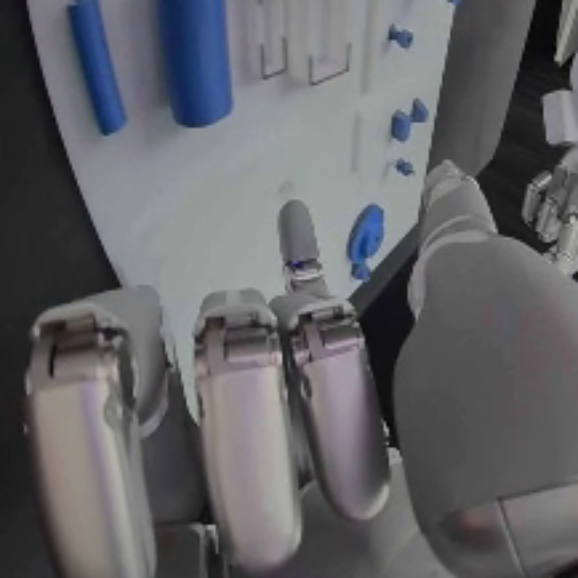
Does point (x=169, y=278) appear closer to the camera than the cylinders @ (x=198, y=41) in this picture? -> No
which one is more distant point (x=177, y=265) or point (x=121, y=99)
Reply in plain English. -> Between point (x=177, y=265) and point (x=121, y=99), the greater distance from the camera belongs to point (x=177, y=265).
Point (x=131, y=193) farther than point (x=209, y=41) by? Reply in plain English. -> The extra depth of point (x=131, y=193) over point (x=209, y=41) is 4.2 centimetres.
